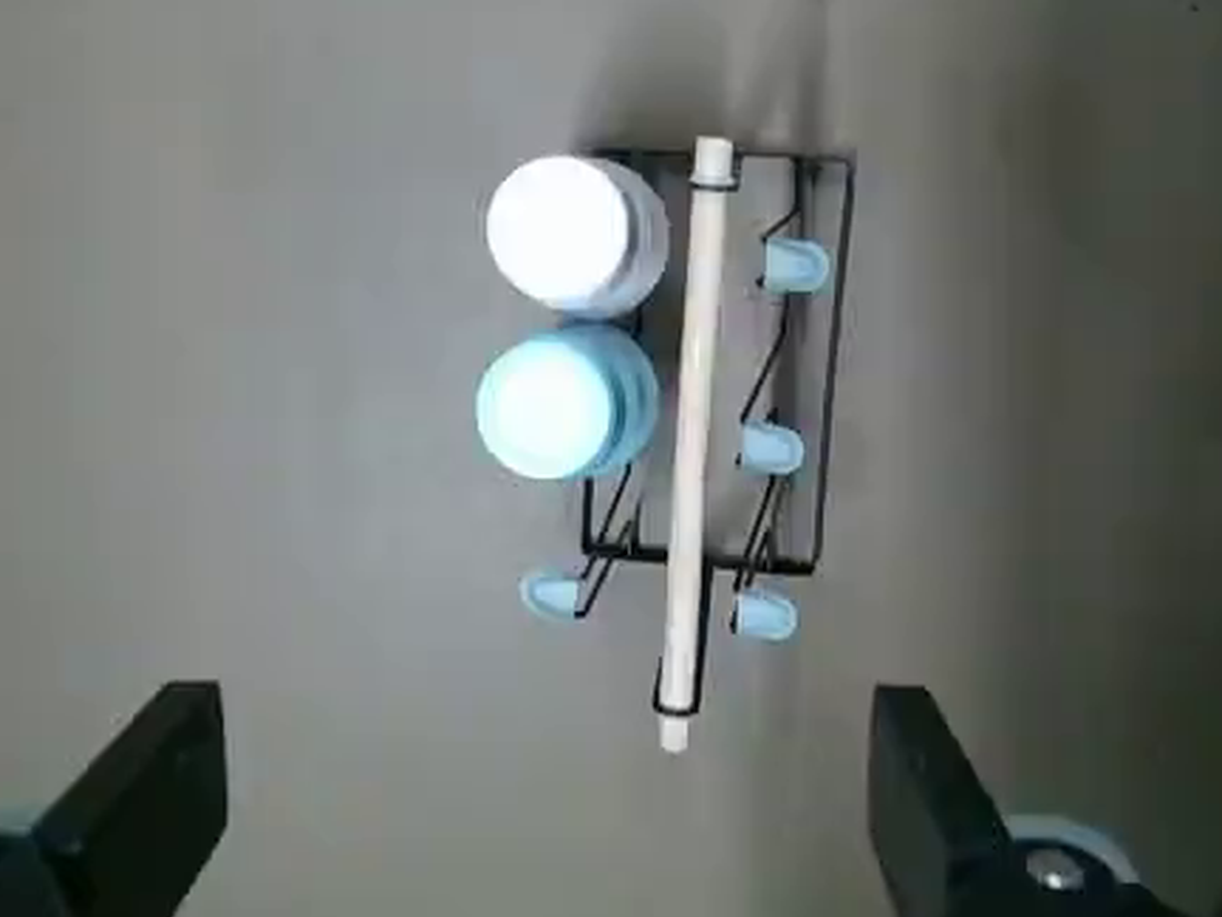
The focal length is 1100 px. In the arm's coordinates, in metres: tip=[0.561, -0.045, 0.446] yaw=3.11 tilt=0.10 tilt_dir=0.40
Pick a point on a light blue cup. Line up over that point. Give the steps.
Light blue cup: pixel (567, 400)
Where the gripper would land: (684, 300)
Offset right in the picture ≈ -0.039 m
Offset up in the picture ≈ -0.019 m
Picture right, in the arm's axes = (cos(yaw), sin(yaw)) = (cos(3.11), sin(3.11)) = (-1.000, 0.032)
Picture up, in the arm's axes = (-sin(yaw), cos(yaw)) = (-0.032, -1.000)
Move = offset right × picture right + offset up × picture up = -0.039 × (-1.000, 0.032) + (-0.019) × (-0.032, -1.000) = (0.040, 0.018) m
Goal = tip + move = (0.561, -0.045) + (0.040, 0.018) = (0.601, -0.027) m
Distance to move = √(0.040² + 0.018²) = 0.044 m
Lined up before moving (within 0.02 m)? 0.044 ≥ 0.02, so no
